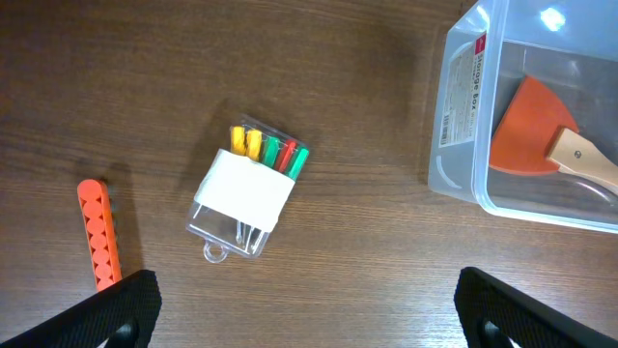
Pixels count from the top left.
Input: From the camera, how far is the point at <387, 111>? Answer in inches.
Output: about 11.9 inches
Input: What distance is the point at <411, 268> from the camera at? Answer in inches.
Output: about 12.0 inches
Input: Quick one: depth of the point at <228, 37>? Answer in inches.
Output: about 11.4 inches
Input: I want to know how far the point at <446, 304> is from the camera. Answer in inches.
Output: about 12.2 inches
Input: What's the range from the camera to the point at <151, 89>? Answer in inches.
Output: about 11.2 inches
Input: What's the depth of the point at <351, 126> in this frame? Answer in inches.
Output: about 11.8 inches
